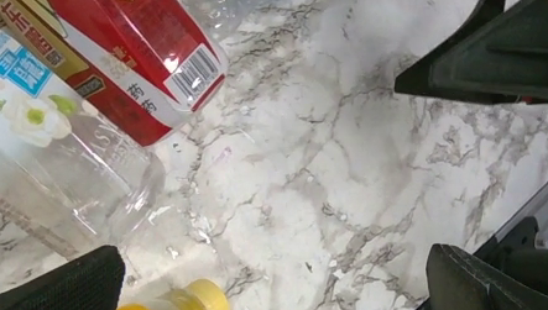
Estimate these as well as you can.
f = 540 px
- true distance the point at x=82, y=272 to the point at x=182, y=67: 0.154 m.
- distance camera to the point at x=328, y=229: 0.408 m.
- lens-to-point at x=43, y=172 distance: 0.218 m.
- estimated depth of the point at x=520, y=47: 0.298 m.
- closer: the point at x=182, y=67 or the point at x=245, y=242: The point at x=182, y=67.
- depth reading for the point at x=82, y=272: 0.123 m.
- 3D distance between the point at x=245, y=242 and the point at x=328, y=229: 0.081 m.
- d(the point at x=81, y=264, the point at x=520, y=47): 0.266 m.
